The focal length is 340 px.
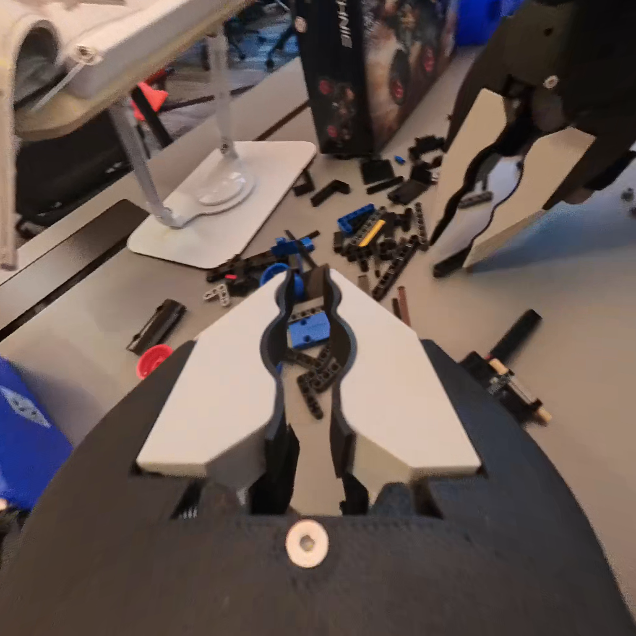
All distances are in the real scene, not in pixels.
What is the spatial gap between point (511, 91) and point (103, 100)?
0.866 feet

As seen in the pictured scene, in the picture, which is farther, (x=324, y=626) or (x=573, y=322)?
(x=573, y=322)

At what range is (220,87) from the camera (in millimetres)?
368

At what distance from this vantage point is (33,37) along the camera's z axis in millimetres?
186

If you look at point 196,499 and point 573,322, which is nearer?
point 196,499

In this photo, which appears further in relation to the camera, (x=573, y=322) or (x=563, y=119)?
(x=573, y=322)

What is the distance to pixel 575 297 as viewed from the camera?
0.749ft

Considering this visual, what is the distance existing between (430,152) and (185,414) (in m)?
0.380

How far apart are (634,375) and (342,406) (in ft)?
0.681

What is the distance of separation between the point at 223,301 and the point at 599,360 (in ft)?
0.885

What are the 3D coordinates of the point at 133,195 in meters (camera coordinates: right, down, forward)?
(-0.263, -0.174, 0.471)

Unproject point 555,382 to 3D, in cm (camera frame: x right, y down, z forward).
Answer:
(13.8, 3.8, 20.1)

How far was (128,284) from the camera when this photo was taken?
355 mm

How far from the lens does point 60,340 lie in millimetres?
328

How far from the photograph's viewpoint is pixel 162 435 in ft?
0.226

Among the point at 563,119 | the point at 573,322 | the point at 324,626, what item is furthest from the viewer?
the point at 573,322

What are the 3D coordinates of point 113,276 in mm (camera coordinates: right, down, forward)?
(-228, -46, 368)

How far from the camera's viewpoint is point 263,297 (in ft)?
0.371

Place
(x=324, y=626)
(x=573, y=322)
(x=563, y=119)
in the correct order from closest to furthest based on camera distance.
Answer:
(x=324, y=626) → (x=563, y=119) → (x=573, y=322)

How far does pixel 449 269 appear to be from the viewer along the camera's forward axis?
259 mm

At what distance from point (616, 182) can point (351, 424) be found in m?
0.336

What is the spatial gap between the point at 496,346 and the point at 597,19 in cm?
16.6

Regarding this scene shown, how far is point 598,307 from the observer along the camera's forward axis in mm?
221
